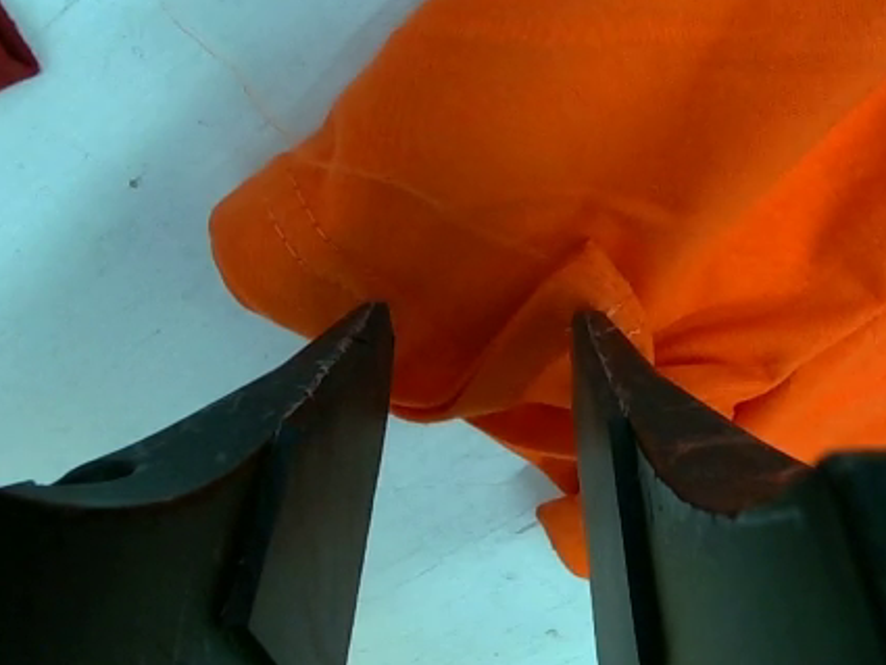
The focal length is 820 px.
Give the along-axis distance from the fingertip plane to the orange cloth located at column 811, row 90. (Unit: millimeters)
24
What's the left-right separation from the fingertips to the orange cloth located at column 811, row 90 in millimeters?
right 56
